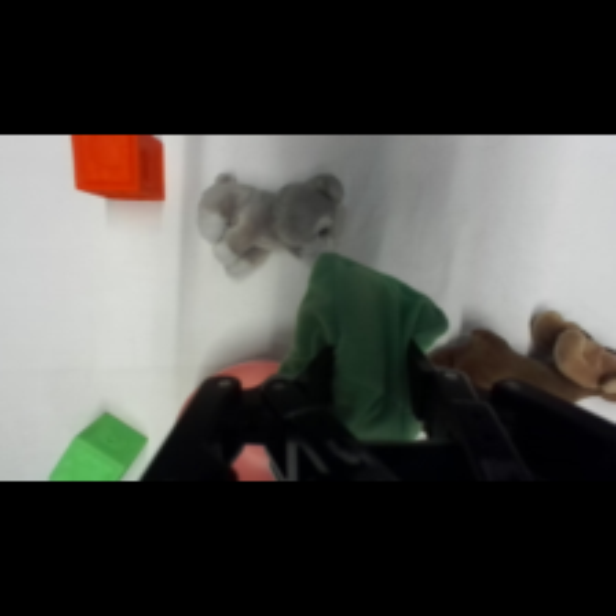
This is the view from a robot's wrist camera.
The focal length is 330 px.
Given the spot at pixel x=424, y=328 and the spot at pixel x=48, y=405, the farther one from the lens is the spot at pixel x=48, y=405.
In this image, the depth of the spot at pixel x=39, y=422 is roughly 15 inches.
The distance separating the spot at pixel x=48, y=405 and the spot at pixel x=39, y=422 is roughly 1 inch.
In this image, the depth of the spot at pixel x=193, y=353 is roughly 14 inches.
